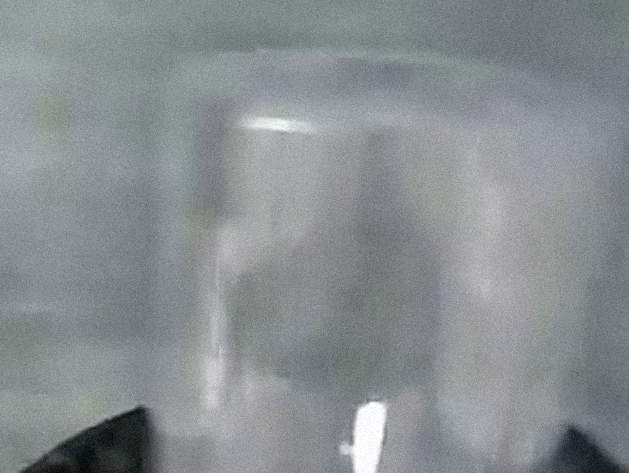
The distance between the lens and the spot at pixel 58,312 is 5.1 inches.
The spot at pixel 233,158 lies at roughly 4.6 inches from the camera.
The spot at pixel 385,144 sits 4.5 inches from the camera.
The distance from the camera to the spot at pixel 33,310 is 5.1 inches.
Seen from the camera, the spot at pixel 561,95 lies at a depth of 4.9 inches.
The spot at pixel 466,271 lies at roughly 4.6 inches from the camera.
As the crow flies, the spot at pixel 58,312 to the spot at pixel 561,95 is 2.6 inches.
